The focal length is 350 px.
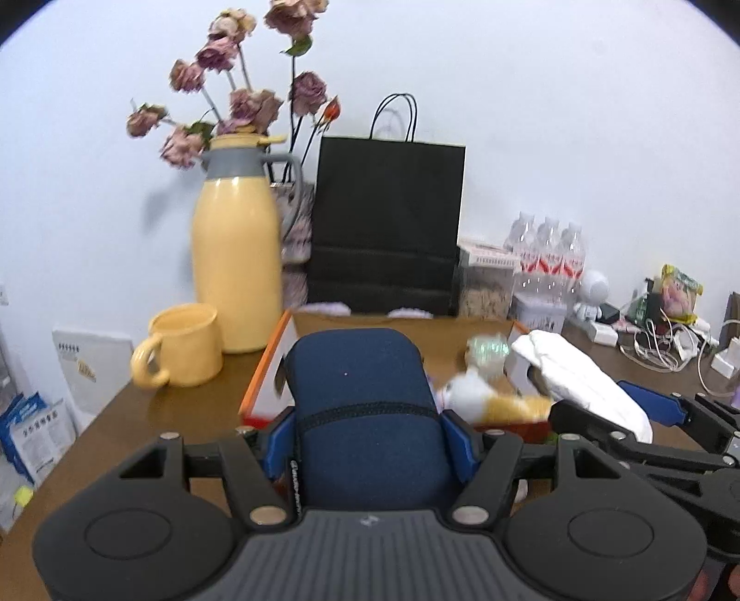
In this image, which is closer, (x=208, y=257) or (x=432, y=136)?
(x=208, y=257)

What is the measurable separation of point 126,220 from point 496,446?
927 millimetres

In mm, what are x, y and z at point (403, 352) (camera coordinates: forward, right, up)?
(153, 14, -8)

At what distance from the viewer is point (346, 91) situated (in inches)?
22.02

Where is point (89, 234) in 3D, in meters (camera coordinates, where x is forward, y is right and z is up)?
(0.681, -0.779, 0.275)

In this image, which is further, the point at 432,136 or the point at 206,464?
the point at 432,136

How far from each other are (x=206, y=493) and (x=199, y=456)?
212mm

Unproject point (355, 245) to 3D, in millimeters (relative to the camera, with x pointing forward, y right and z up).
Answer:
(587, -26, 155)

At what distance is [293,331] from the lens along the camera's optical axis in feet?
1.48

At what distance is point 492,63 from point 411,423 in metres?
0.75

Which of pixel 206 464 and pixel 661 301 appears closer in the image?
pixel 206 464

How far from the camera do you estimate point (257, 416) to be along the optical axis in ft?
0.83

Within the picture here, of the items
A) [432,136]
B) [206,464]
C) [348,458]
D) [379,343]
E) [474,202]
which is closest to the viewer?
[206,464]

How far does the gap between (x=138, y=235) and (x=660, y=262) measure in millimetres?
1349

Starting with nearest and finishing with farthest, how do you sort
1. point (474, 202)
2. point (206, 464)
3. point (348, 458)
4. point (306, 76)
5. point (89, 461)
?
1. point (206, 464)
2. point (348, 458)
3. point (89, 461)
4. point (306, 76)
5. point (474, 202)

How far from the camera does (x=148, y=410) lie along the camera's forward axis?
0.34 m

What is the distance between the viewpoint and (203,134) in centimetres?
44.4

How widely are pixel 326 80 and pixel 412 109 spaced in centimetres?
18.6

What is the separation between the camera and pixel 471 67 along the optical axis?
522 mm

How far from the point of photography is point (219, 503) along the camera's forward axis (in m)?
0.24

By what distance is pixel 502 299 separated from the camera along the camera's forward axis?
0.60 metres

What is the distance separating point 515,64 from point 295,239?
0.60 m

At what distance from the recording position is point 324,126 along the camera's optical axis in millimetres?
408
